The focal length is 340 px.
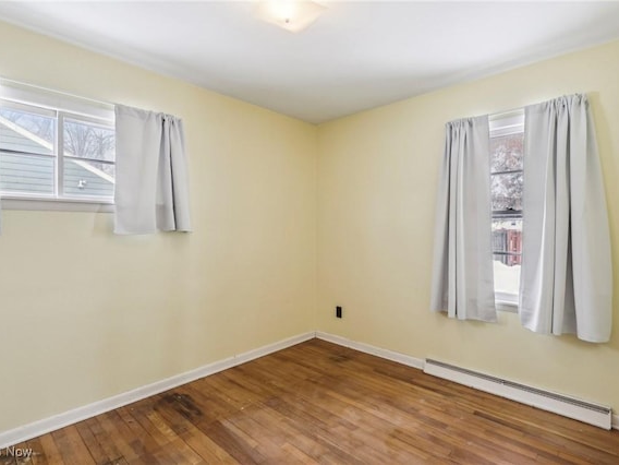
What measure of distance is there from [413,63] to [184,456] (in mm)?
2990

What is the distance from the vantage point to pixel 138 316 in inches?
104

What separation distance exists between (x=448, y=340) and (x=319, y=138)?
254cm

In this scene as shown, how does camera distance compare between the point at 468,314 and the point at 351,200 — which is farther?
the point at 351,200

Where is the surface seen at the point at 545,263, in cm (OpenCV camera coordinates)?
(162, 21, 231)

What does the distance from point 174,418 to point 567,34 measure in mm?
3585

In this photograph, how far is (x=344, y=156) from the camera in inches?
147

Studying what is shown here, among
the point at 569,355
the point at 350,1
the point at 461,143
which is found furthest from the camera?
the point at 461,143

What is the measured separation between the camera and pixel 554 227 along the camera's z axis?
2284 mm

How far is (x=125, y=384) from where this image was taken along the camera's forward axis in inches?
101

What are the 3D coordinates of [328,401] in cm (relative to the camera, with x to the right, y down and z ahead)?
(15, 126, 256)

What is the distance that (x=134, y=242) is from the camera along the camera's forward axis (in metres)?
2.61

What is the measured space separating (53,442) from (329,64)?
3.07 metres

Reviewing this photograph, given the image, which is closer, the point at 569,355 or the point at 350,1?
the point at 350,1

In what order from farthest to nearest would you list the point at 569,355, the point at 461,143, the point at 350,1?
1. the point at 461,143
2. the point at 569,355
3. the point at 350,1

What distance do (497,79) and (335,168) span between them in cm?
175

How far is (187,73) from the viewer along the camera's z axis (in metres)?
2.76

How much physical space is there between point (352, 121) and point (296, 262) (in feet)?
5.40

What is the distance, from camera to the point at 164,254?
2.78 meters

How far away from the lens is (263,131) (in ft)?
11.5

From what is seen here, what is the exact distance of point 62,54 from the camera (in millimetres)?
2292

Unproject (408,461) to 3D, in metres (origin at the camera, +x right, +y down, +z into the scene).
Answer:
(0.55, 1.27, 1.89)

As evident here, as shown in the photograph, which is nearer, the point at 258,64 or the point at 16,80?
the point at 16,80
